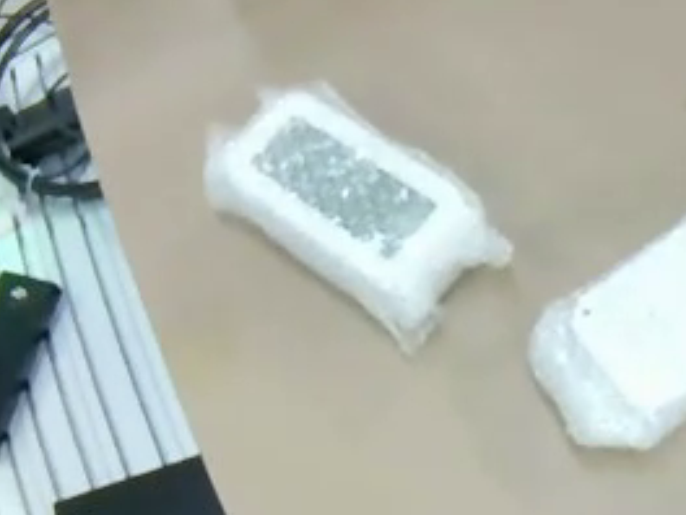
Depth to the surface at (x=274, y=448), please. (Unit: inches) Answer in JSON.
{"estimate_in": 21.0}
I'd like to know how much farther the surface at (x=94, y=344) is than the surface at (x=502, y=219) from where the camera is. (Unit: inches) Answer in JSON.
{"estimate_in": 7.1}
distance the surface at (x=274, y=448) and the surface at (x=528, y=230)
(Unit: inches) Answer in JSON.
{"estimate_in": 7.6}
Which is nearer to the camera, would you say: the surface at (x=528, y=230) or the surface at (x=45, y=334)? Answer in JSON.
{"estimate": "surface at (x=528, y=230)"}
